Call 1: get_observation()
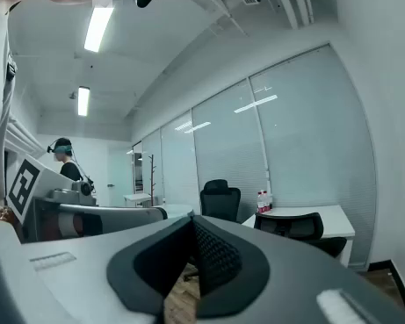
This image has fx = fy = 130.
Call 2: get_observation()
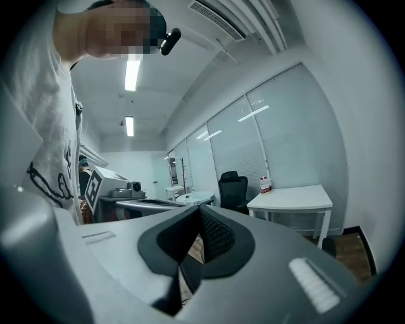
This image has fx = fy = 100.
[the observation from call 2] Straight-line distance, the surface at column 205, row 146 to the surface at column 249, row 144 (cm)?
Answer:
approx. 114cm
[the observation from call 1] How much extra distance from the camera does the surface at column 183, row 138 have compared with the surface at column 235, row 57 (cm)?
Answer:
approx. 82cm
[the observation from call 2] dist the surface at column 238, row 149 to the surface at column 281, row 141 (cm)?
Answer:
approx. 74cm
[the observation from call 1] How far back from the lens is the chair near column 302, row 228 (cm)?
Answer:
approx. 47cm
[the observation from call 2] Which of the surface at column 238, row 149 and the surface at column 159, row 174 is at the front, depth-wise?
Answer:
the surface at column 238, row 149
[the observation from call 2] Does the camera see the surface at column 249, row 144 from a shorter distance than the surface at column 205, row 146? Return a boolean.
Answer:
true
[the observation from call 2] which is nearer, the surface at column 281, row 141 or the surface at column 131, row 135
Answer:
the surface at column 281, row 141
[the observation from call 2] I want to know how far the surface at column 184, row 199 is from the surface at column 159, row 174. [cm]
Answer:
approx. 293cm
